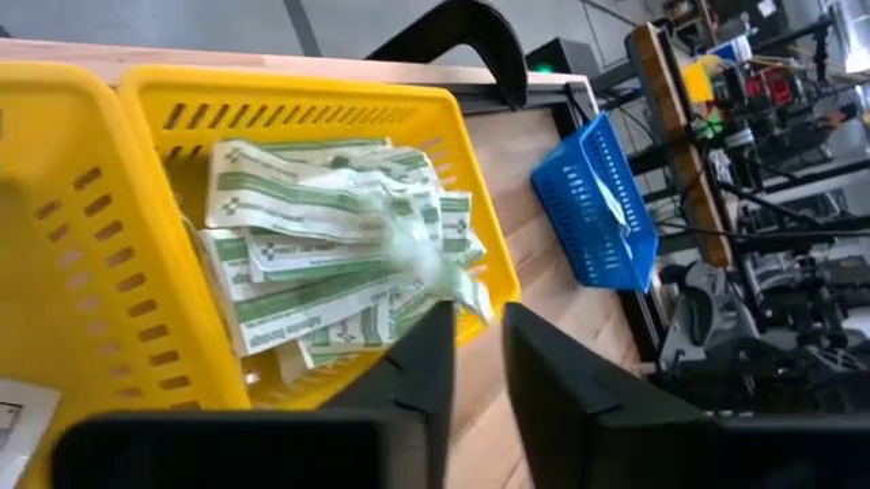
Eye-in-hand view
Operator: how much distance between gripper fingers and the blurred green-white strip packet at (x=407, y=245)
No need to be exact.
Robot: The blurred green-white strip packet at (x=407, y=245) is located 7 cm from the end effector's fingertips.
